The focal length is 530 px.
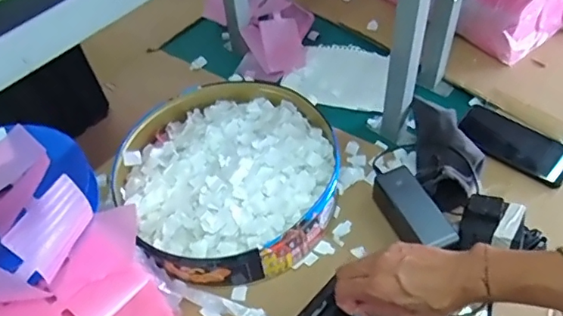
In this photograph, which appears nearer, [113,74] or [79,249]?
[79,249]

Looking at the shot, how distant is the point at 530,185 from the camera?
74.3cm

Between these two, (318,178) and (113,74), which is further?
(113,74)

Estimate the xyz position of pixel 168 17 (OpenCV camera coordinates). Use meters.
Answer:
(-0.203, -0.254, 0.947)

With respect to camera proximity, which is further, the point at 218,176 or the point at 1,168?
the point at 218,176

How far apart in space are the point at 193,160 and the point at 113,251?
8.81 inches

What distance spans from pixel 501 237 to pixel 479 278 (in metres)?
0.173

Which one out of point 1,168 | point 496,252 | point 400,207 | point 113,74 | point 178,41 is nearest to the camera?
point 496,252

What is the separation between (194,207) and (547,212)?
47.9 cm

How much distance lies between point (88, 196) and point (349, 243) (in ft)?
1.094

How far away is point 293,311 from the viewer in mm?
690

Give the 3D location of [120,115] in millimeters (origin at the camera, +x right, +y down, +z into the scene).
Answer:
(-275, -73, 902)

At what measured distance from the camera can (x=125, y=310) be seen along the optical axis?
56.9 centimetres

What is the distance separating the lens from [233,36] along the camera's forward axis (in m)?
0.924

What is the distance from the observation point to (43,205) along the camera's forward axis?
524 mm

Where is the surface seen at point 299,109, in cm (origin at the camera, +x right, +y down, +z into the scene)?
(2.7, -7.3, 78.6)

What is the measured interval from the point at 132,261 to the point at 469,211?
0.400 metres

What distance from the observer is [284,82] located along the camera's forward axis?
907 millimetres

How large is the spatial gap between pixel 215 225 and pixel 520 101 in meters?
0.512

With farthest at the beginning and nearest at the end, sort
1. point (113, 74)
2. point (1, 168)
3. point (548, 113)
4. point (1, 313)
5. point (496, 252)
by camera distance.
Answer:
1. point (113, 74)
2. point (548, 113)
3. point (1, 168)
4. point (1, 313)
5. point (496, 252)

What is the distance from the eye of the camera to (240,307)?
0.636 metres

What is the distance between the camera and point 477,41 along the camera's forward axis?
0.895 m

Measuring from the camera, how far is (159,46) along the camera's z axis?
97.2 cm
